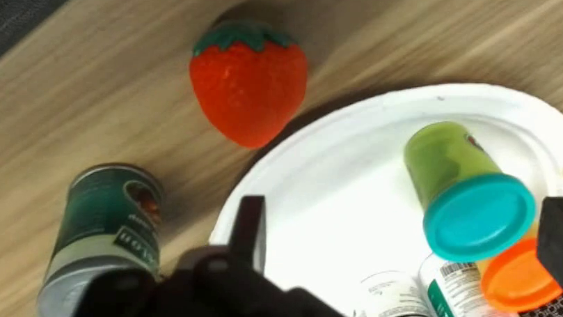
To fit around the leafy-topped red strawberry, the fingers should spread 46 mm.
The Euclidean distance from the white plate at pixel (339,195) to the leafy-topped red strawberry at pixel (248,92) measures 109 mm.
From the lens, the white plate is about 276 mm away.
